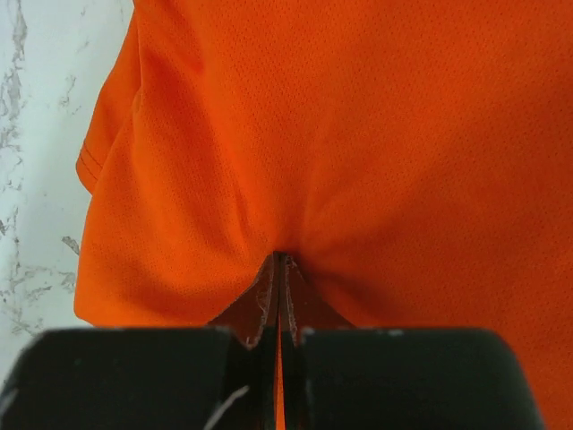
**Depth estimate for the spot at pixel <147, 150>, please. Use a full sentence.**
The camera is separated from the spot at pixel <147, 150> by 15 cm.

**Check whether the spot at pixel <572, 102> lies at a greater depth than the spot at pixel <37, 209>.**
No.

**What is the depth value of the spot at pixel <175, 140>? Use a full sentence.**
In camera coordinates, the spot at pixel <175, 140> has a depth of 15 cm.

